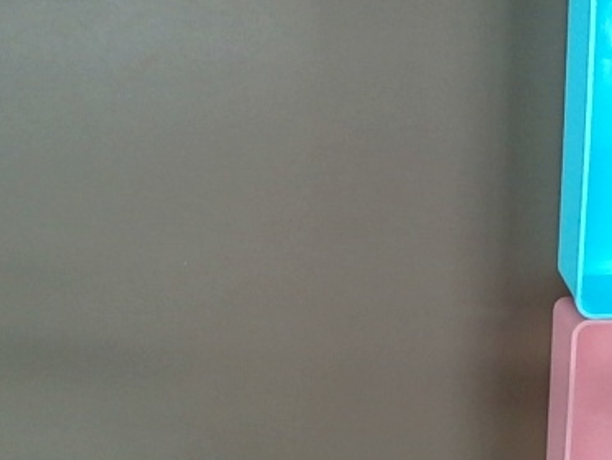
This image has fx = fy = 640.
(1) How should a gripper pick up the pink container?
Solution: Move right to bring more of it into view, then pinch one of its side walls at the rim, with one finger inside and one outside.
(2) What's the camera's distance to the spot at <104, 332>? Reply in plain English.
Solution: 636 millimetres.
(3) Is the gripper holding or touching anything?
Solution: No gripper fingers are in view, and nothing can be seen being held or touched.
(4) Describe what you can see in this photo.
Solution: Most of the view is a plain, empty grey-brown surface. Along the right edge are parts of two open containers, a bright blue one above a pink one. Both are cut off by the edge of the photo.
